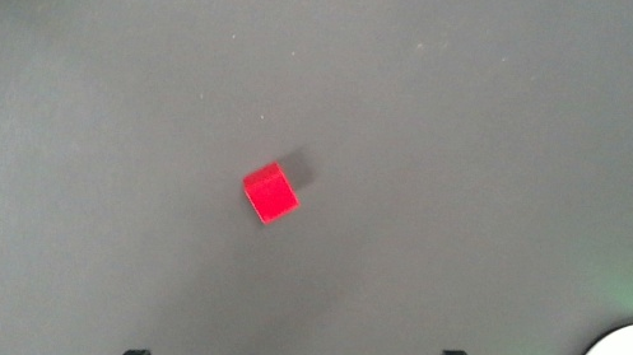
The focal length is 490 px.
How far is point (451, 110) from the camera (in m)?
0.472
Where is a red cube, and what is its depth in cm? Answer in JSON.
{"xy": [269, 190], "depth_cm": 42.3}
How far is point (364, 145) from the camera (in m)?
0.466
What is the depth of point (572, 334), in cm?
60.2
